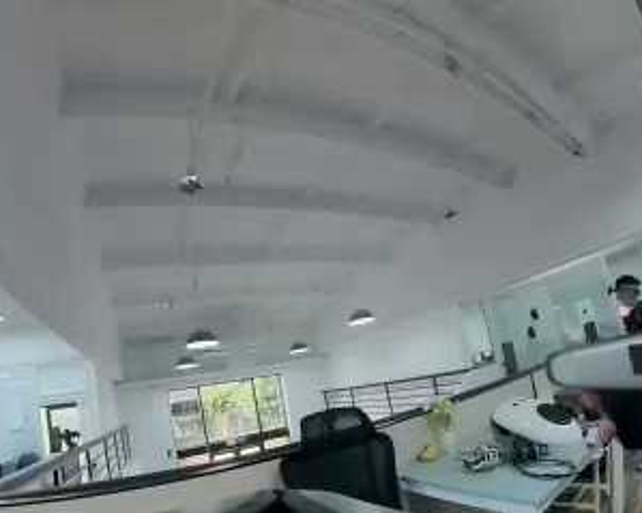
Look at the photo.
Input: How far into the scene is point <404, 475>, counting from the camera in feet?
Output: ~4.4ft.
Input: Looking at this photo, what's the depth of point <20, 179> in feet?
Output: ~4.8ft.
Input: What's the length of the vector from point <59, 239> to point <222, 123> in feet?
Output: ~5.7ft.
